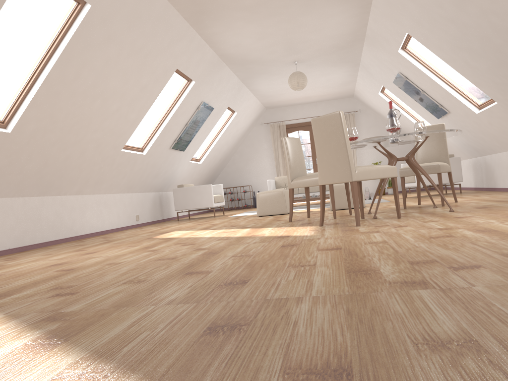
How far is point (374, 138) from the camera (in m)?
4.34
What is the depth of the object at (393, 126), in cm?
423.2
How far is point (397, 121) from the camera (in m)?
4.56
